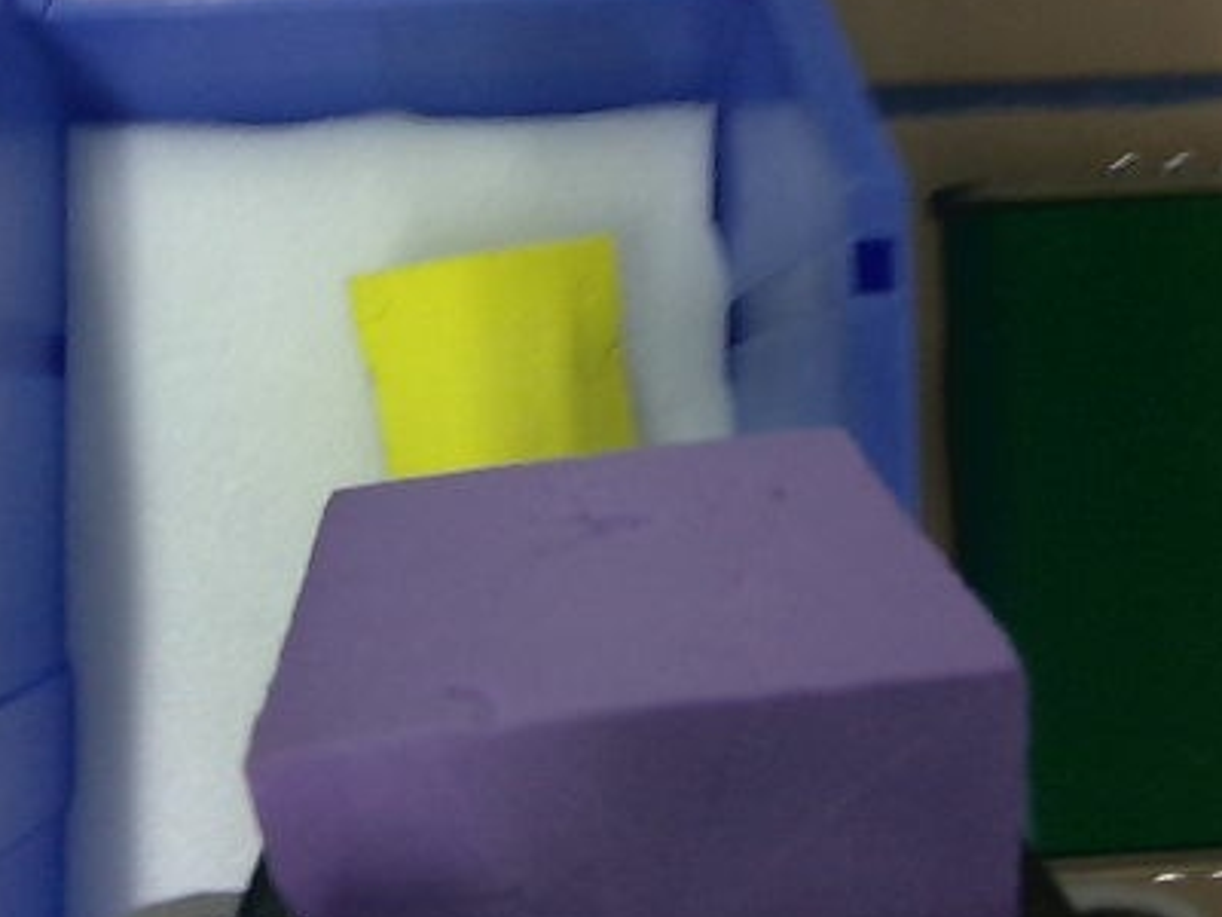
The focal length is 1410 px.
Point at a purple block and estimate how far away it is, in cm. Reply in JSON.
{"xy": [643, 741], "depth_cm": 10.6}
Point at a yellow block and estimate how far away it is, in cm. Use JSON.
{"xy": [493, 353], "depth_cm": 30.9}
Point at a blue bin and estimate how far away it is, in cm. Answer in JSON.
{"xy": [520, 7], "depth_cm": 34.6}
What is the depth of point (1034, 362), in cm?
33.3
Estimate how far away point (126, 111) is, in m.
0.37
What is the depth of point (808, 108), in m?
0.29
